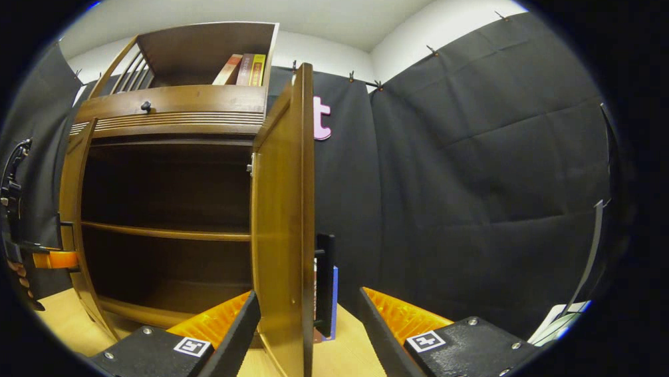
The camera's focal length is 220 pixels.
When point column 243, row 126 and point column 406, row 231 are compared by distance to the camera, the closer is point column 243, row 126.
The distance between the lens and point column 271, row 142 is 27 centimeters.
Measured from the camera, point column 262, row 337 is 35 centimeters away.
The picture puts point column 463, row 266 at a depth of 63 centimeters.
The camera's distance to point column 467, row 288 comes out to 58 centimeters.
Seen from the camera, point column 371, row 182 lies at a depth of 105 centimeters.
